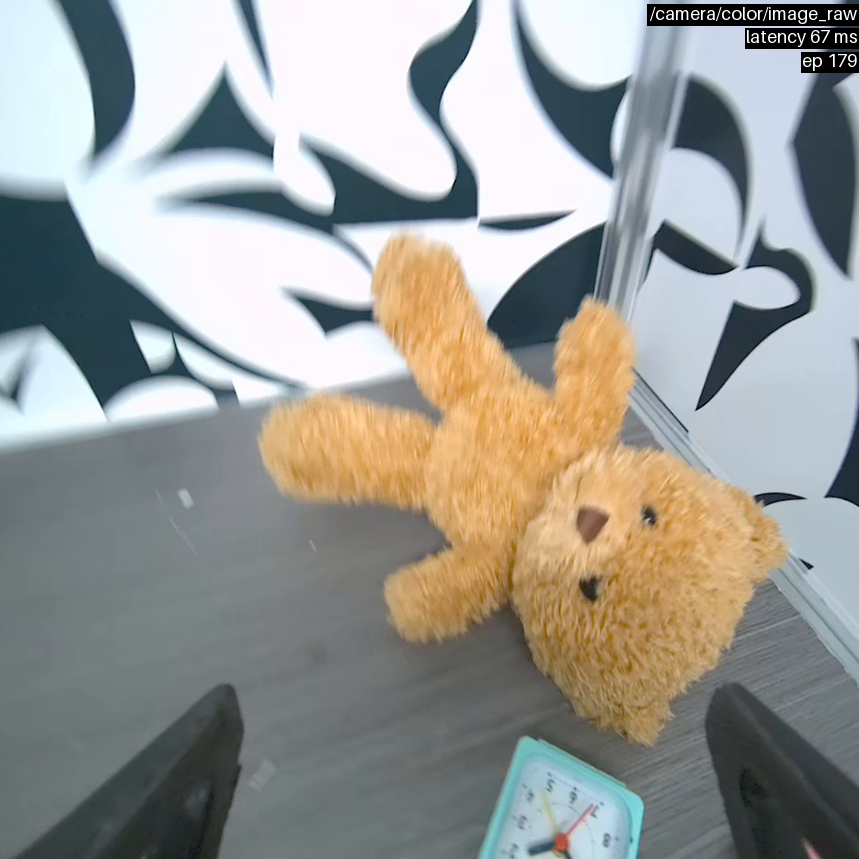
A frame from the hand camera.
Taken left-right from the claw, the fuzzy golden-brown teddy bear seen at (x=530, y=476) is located 26 millimeters to the right.
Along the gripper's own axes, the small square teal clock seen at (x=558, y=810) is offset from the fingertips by 32 millimeters to the right, 153 millimeters down and 61 millimeters forward.
